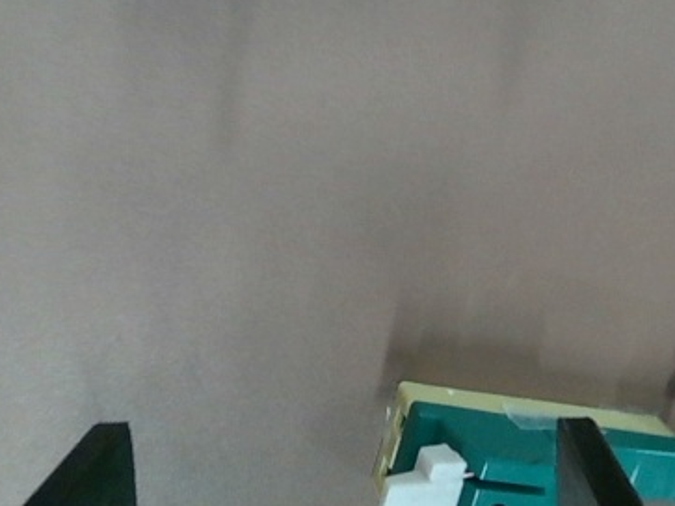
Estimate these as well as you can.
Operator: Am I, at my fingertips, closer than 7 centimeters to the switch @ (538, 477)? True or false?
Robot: false
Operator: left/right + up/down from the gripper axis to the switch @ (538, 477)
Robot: right by 6.2 centimeters, down by 5.5 centimeters
